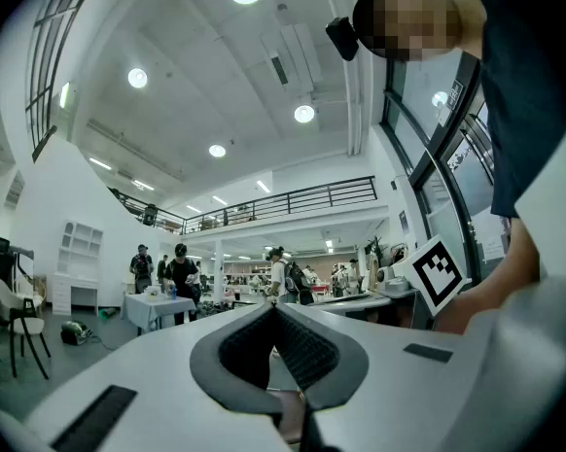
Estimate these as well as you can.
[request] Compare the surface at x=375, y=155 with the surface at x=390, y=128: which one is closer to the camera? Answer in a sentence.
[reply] Comparing the surface at x=375, y=155 with the surface at x=390, y=128, the nearer to the camera is the surface at x=390, y=128.
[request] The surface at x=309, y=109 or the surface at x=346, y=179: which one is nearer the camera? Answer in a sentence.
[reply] Checking the surface at x=309, y=109 against the surface at x=346, y=179, the one with less depth is the surface at x=309, y=109.
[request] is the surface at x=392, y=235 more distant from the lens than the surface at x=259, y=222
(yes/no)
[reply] no
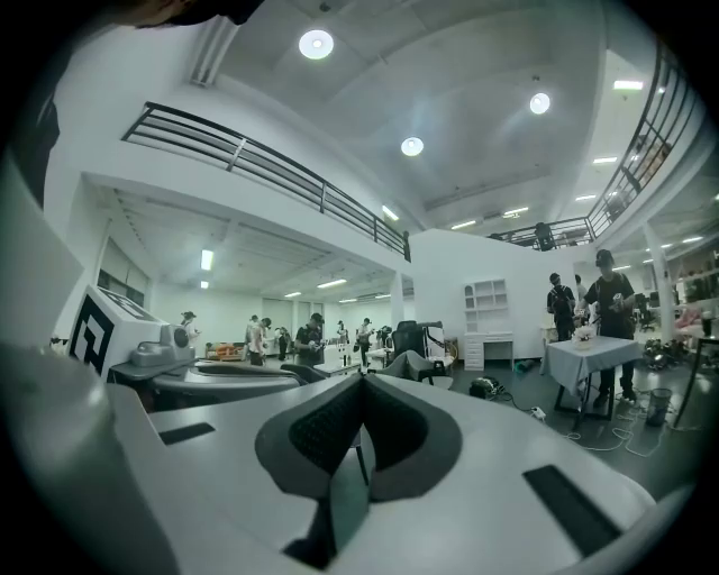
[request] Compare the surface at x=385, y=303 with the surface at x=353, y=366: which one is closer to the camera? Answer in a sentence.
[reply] Comparing the surface at x=385, y=303 with the surface at x=353, y=366, the nearer to the camera is the surface at x=353, y=366.
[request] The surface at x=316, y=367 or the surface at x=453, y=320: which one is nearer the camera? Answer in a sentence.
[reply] Checking the surface at x=316, y=367 against the surface at x=453, y=320, the one with less depth is the surface at x=316, y=367.
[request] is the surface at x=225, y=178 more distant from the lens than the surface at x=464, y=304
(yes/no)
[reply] no
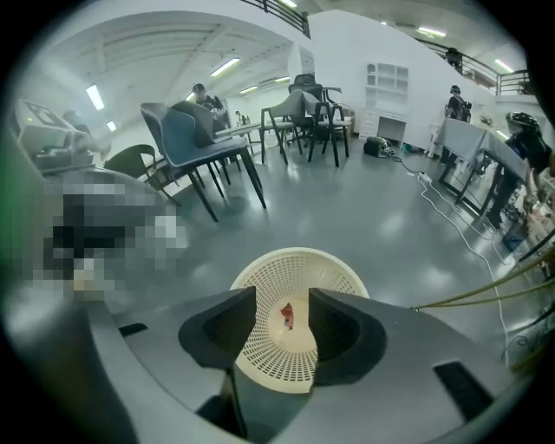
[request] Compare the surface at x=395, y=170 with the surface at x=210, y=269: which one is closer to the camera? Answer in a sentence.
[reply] Comparing the surface at x=395, y=170 with the surface at x=210, y=269, the nearer to the camera is the surface at x=210, y=269.
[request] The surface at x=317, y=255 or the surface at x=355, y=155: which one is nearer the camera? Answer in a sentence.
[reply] Checking the surface at x=317, y=255 against the surface at x=355, y=155, the one with less depth is the surface at x=317, y=255.
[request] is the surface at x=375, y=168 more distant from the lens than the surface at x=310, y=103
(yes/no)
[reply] yes
